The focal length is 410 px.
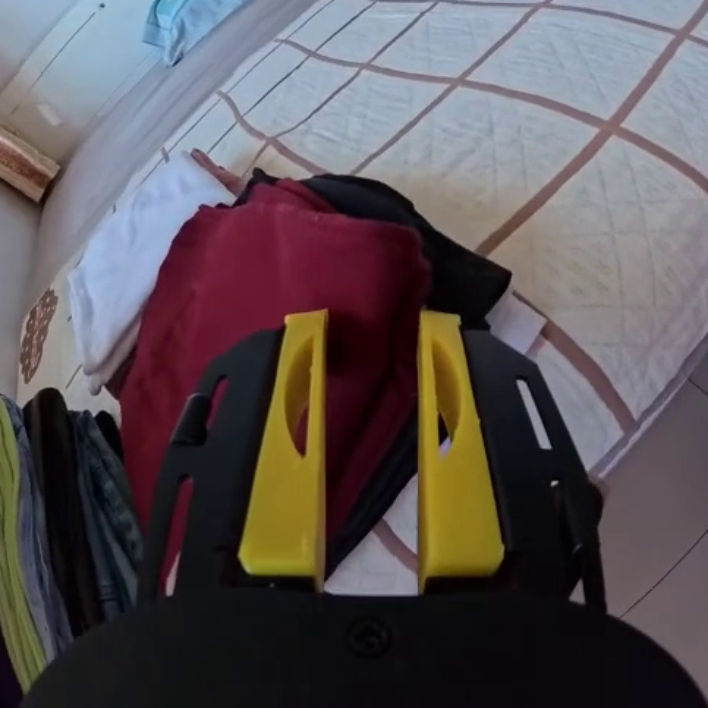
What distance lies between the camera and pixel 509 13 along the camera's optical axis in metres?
0.463

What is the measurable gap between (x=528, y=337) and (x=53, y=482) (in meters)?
0.515

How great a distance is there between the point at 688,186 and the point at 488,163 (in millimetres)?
199

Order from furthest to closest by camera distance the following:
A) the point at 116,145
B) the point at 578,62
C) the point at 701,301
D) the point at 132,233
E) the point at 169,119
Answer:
the point at 116,145
the point at 169,119
the point at 132,233
the point at 578,62
the point at 701,301

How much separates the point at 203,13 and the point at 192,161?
1596mm

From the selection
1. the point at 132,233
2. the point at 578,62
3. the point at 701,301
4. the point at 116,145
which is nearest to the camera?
the point at 701,301

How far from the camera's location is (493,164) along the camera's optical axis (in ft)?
1.252

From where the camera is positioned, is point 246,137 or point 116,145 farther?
point 116,145

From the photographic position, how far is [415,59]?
0.527 metres

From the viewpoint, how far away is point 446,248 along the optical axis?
28.3cm

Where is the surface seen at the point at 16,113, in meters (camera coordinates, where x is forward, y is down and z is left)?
(1.615, -1.329, 1.943)

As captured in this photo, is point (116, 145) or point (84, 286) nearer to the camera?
point (84, 286)

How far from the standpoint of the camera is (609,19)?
1.187 ft

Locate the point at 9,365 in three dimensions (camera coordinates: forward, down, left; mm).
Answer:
(975, 55, 1022)

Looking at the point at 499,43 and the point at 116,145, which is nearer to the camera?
the point at 499,43

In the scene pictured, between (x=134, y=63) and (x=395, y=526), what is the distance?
2.579 metres

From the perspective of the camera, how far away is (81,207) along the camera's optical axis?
1.227m

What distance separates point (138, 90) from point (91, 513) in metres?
2.036

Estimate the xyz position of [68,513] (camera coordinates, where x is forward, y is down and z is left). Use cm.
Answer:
(37.5, 18.2, 31.3)

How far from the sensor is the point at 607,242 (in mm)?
302

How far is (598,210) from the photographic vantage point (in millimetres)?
313

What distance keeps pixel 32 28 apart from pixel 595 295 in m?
2.808

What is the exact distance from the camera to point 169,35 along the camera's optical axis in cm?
145.0
